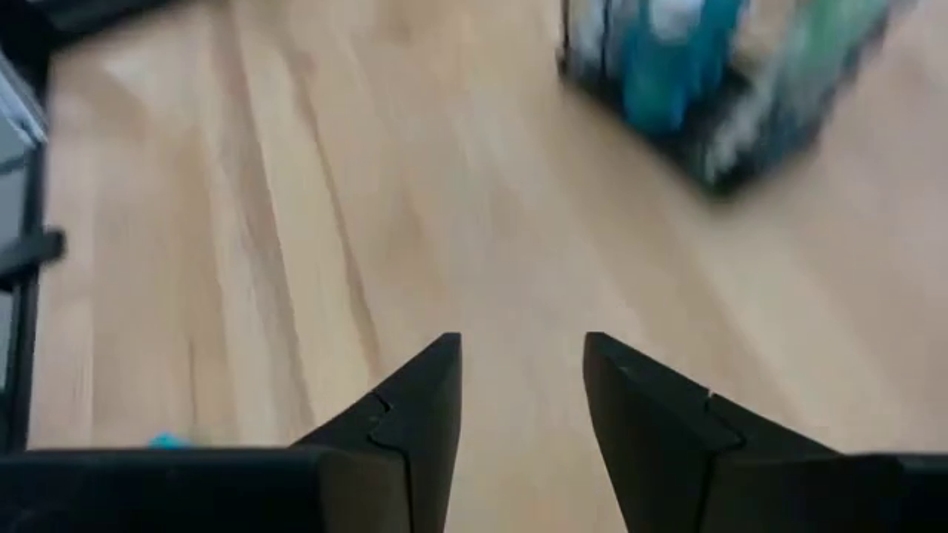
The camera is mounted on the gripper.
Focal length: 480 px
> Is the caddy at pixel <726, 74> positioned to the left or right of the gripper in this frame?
From what I can see, right.
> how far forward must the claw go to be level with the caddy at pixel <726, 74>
Around 218mm forward.
